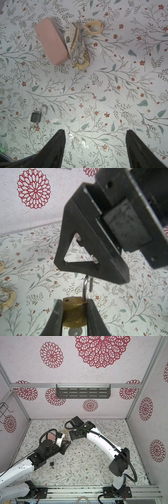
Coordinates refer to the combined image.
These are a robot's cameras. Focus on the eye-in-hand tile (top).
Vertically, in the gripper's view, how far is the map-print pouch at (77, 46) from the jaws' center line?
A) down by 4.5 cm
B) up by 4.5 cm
B

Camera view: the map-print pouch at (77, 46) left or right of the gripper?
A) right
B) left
B

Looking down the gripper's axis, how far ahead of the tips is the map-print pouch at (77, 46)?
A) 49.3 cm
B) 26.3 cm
B

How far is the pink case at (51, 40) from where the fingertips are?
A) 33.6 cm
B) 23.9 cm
A

